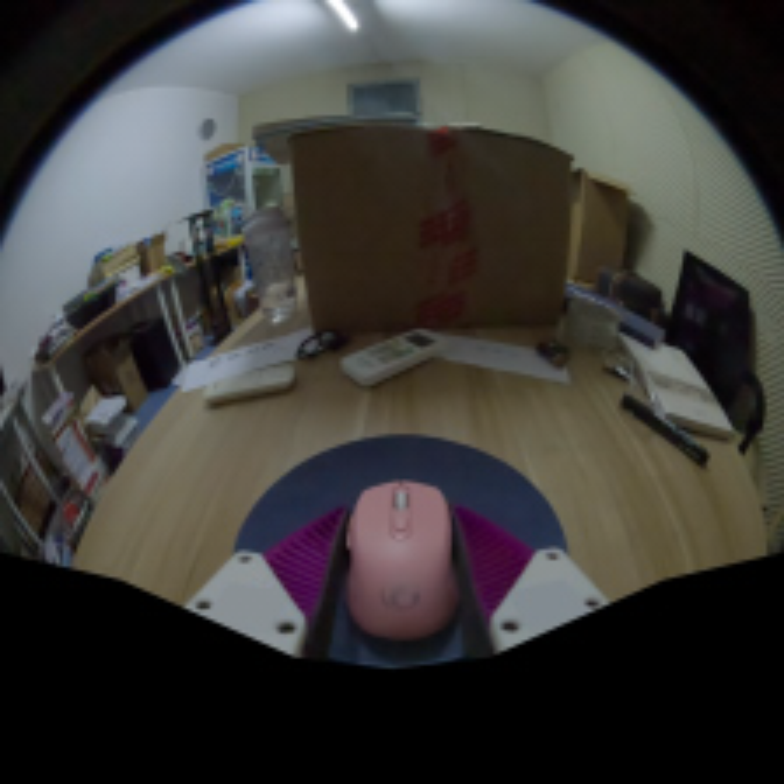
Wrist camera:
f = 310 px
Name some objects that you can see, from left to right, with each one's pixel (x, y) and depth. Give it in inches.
cardboard box: [152, 253]; 62.6 in
white paper sheet: [201, 372]; 15.6 in
clear plastic container: [267, 232]; 17.3 in
white remote control: [274, 379]; 13.5 in
white remote control: [372, 365]; 13.8 in
cardboard box: [397, 225]; 14.3 in
dark blue mouse pad: [481, 481]; 8.8 in
white paper sheet: [509, 358]; 15.1 in
cardboard box: [600, 204]; 52.7 in

